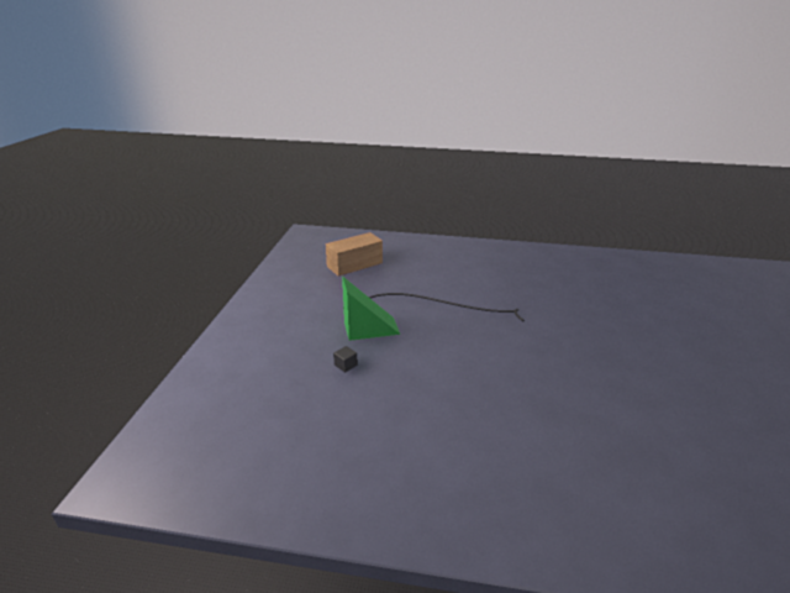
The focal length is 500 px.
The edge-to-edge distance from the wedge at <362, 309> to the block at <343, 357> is 5.3 centimetres.
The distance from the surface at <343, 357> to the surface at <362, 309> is 10.4 centimetres.
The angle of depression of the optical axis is 31°.
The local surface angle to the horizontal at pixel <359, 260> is 90°.
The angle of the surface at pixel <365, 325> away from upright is 0°.
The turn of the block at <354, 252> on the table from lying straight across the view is 34°.
